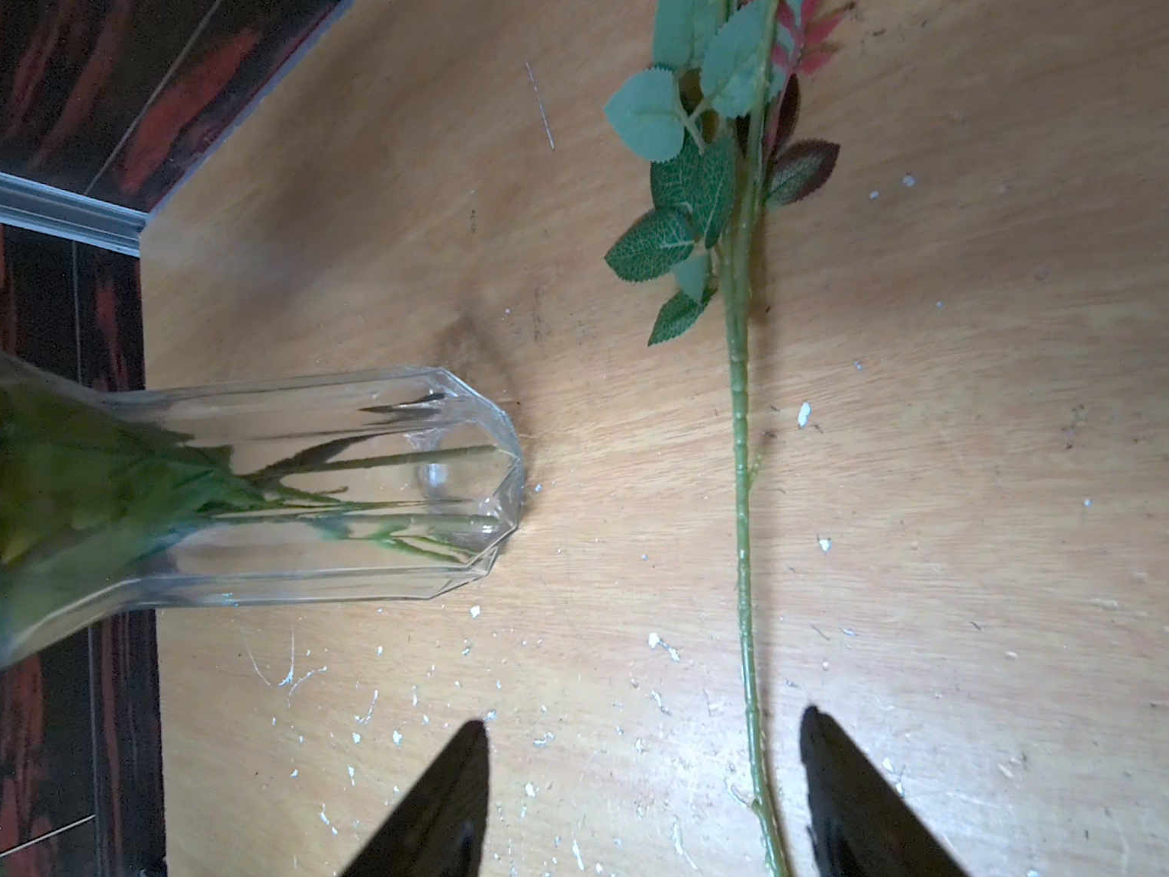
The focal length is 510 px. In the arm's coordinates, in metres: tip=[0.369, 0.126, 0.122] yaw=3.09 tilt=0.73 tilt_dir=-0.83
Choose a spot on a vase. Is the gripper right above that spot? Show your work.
Vase: at (337, 487)
Where the gripper would land: (799, 608)
Gap right in the picture ≈ -0.155 m
Gap up in the picture ≈ 0.040 m
Picture right, in the arm's axes = (cos(yaw), sin(yaw)) = (cos(3.09), sin(3.09)) = (-0.999, 0.052)
Picture up, in the arm's axes = (-sin(yaw), cos(yaw)) = (-0.052, -0.999)
Move = gap right × picture right + gap up × picture up = -0.155 × (-0.999, 0.052) + 0.040 × (-0.052, -0.999) = (0.153, -0.048) m
Goal = tip + move = (0.369, 0.126) + (0.153, -0.048) = (0.522, 0.078) m
Length of the move = √(0.153² + (-0.048)²) = 0.160 m
Lined up (within 0.02 m)? 0.160 ≥ 0.02, so no
